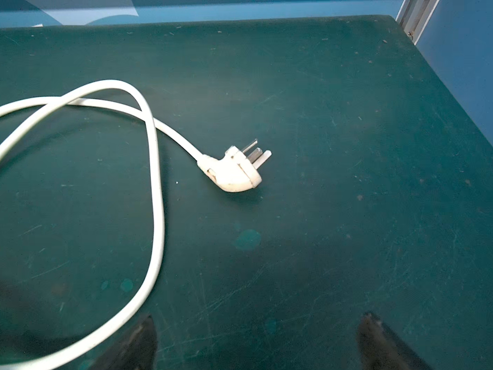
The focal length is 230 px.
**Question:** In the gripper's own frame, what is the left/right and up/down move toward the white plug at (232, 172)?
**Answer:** Left: 0.7 inches / up: 0.9 inches.

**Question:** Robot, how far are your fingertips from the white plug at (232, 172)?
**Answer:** 4.3 inches.

